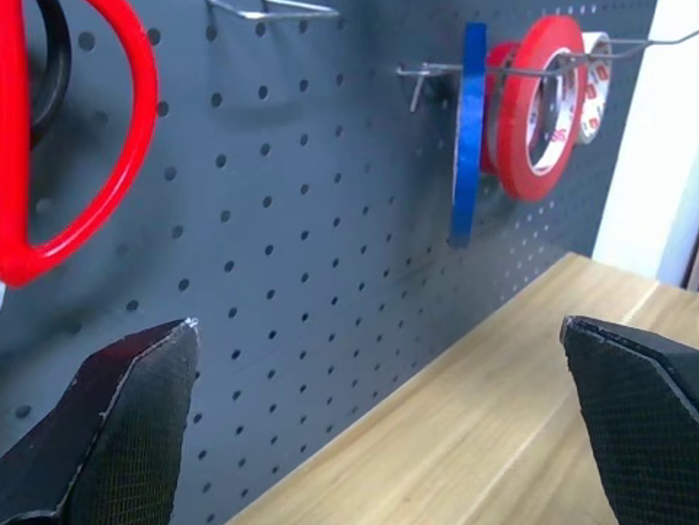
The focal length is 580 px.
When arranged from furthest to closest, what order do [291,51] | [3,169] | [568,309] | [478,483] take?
[568,309] → [478,483] → [291,51] → [3,169]

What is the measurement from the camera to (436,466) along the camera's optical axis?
1.190 feet

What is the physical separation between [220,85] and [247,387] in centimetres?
15.3

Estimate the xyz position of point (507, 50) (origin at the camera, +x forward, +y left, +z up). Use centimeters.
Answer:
(34.4, -9.3, 12.5)

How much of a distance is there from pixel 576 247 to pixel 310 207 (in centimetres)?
45.7

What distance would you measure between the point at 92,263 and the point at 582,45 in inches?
12.44

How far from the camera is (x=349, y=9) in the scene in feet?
0.86

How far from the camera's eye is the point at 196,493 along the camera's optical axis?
293 millimetres

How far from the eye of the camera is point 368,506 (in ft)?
1.09

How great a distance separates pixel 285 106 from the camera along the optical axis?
9.94 inches

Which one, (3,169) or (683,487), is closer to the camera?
(683,487)

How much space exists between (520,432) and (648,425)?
1.103ft

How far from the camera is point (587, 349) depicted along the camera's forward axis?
0.326 ft

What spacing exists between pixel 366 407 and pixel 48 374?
24.2cm

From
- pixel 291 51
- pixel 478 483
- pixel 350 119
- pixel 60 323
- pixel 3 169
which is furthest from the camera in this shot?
pixel 478 483

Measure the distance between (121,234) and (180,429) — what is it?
0.13m

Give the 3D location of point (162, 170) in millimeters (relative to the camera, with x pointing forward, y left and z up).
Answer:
(214, 70, 34)

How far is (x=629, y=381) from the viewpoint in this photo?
8.4 cm

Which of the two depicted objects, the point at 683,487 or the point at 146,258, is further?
the point at 146,258

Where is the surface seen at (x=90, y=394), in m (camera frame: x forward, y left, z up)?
(0.069, 0.032, -0.016)

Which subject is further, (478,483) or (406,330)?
(406,330)

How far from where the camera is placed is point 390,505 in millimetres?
335

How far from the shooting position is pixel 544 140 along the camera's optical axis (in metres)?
0.39
